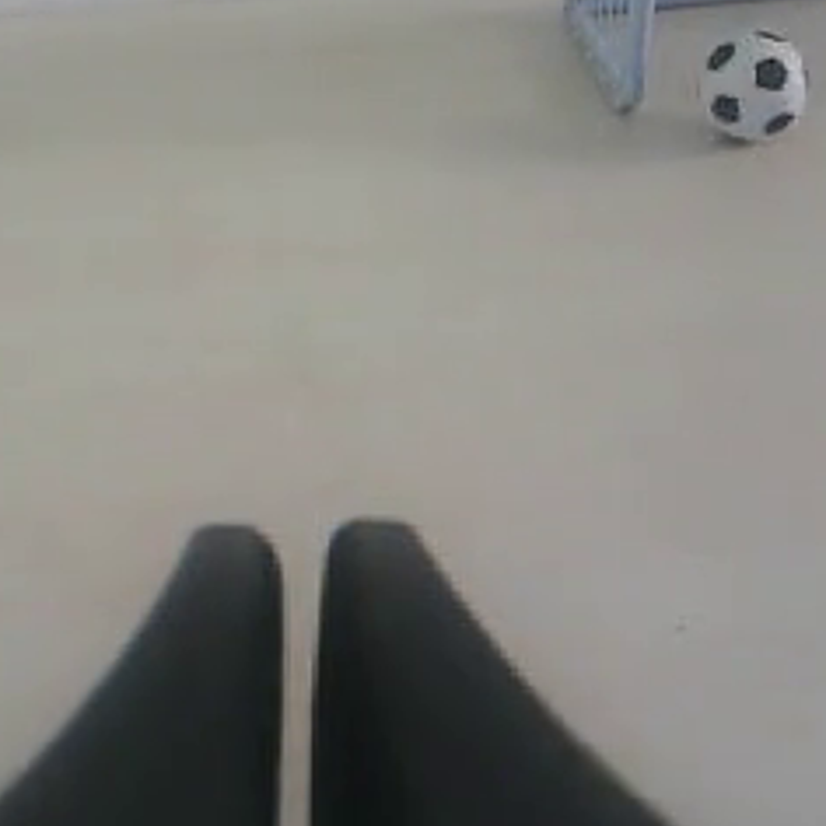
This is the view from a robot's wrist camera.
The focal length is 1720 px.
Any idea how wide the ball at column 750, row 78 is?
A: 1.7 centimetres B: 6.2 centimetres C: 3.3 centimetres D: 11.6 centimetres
C
